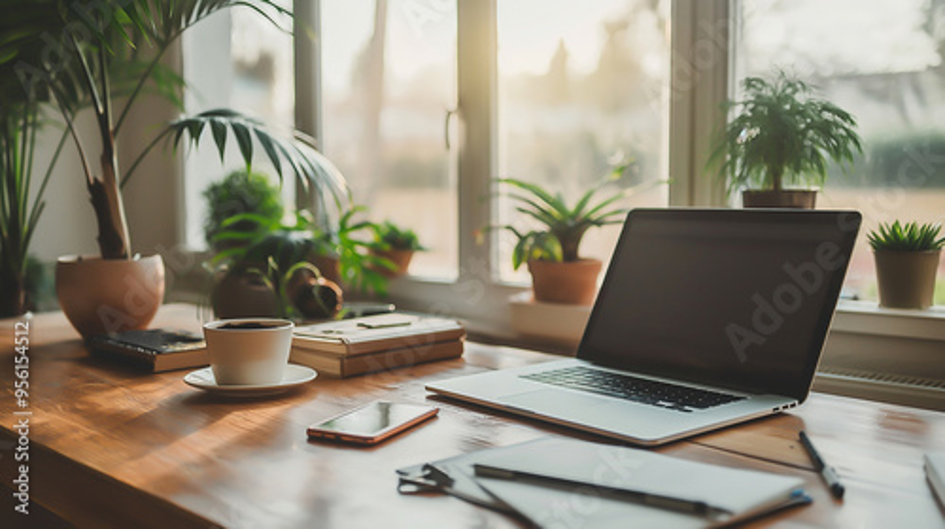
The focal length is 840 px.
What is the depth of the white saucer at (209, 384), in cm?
105.8
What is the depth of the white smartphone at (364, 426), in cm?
87.6
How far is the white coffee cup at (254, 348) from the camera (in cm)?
104.2
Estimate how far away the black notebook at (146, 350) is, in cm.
126.1
